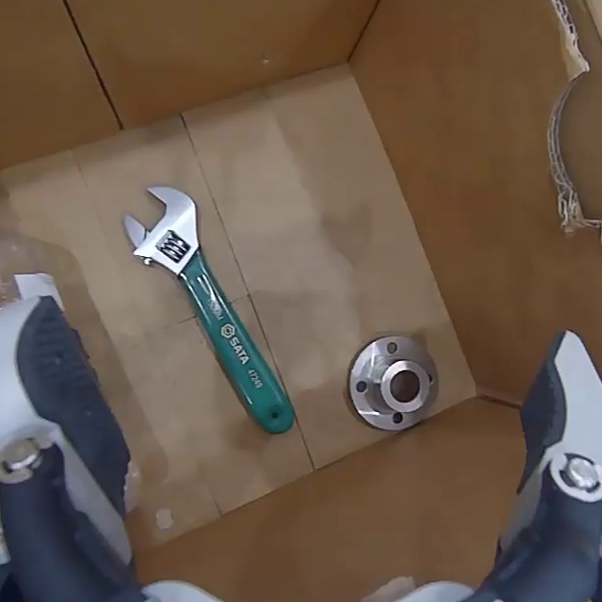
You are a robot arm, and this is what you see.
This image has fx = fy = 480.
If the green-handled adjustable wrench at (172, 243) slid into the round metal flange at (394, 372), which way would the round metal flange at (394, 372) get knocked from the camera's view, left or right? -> right
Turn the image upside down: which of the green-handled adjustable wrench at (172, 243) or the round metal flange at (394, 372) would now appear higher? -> the round metal flange
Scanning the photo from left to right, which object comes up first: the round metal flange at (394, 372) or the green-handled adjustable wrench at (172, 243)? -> the green-handled adjustable wrench
